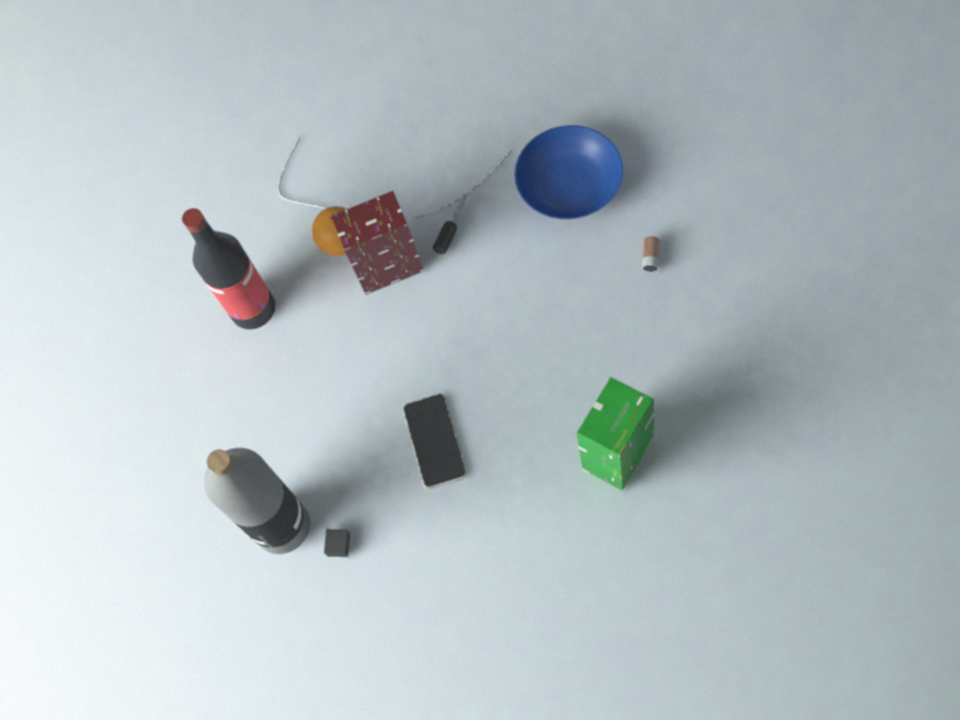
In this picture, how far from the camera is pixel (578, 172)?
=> 2.11 m
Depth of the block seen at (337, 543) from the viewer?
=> 1.90 m
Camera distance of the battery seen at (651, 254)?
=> 2.01 m
